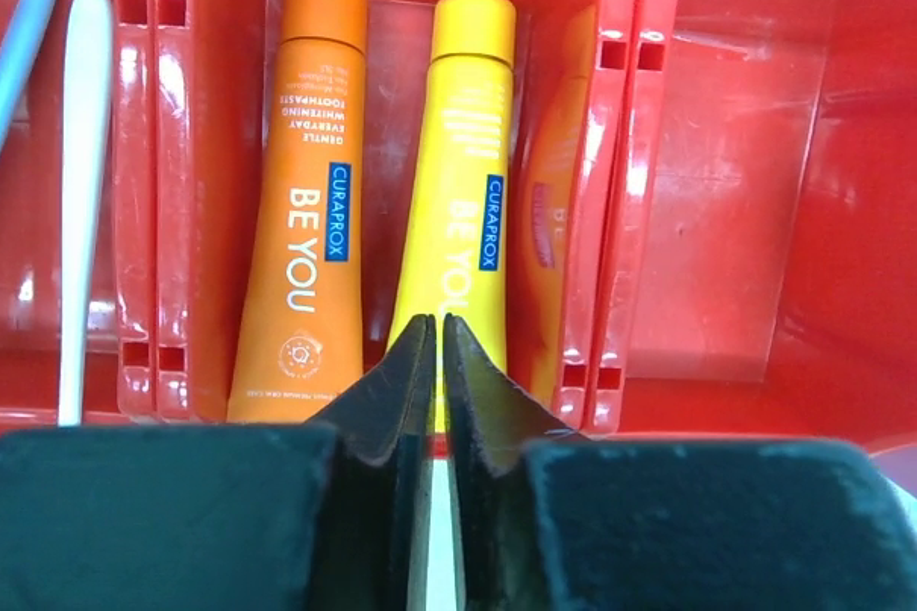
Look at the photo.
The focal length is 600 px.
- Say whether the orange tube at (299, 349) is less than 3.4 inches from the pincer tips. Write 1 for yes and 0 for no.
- 1
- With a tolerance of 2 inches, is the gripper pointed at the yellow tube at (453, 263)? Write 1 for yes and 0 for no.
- 1
